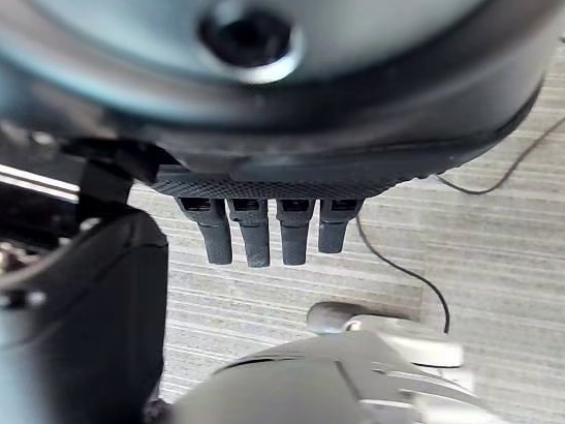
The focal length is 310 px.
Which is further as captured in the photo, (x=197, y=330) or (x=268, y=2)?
(x=197, y=330)

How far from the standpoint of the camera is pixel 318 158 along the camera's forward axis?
0.07 meters

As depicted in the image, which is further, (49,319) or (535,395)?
(535,395)

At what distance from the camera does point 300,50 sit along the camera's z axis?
0.05 metres

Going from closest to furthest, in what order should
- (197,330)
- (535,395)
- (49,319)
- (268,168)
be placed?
1. (49,319)
2. (268,168)
3. (535,395)
4. (197,330)

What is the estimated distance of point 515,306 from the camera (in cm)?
53.7

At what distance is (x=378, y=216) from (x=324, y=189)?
55.8 cm

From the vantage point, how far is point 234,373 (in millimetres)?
92

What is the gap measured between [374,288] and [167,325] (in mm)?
472

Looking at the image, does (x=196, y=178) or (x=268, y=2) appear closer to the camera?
(x=268, y=2)

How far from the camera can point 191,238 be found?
713mm

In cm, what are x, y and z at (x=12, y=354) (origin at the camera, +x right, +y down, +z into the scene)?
(-3.7, 2.0, 4.2)

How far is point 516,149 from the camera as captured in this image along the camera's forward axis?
1.884ft

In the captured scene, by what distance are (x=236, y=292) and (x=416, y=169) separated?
64.4 centimetres

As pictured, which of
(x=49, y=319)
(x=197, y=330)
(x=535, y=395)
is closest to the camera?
(x=49, y=319)

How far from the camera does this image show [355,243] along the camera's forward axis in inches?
24.38

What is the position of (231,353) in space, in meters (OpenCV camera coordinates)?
(-0.111, 0.309, 0.665)

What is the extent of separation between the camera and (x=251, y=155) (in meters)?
0.06

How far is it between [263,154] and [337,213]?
7.1 centimetres

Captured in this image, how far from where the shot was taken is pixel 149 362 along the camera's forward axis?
6.2 cm

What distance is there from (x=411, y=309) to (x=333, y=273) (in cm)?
16.2

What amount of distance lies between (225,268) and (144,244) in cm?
64.3

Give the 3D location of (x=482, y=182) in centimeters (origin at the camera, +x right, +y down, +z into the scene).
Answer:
(37.2, -5.4, 57.8)
